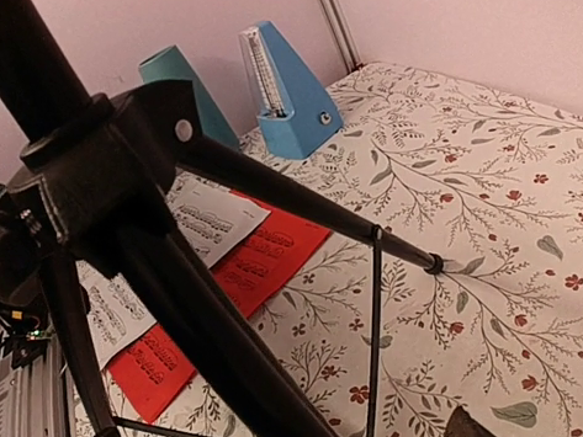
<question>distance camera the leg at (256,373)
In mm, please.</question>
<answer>That's 82 millimetres.</answer>
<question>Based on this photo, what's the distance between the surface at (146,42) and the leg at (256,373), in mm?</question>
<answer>It comes to 745 millimetres.</answer>
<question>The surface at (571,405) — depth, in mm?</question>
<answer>About 223 millimetres from the camera.</answer>
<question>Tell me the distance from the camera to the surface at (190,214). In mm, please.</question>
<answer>That's 612 millimetres.</answer>
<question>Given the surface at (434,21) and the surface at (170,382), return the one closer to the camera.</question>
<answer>The nearer one is the surface at (170,382).</answer>
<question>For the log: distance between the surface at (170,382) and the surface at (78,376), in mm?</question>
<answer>My estimate is 254 millimetres.</answer>
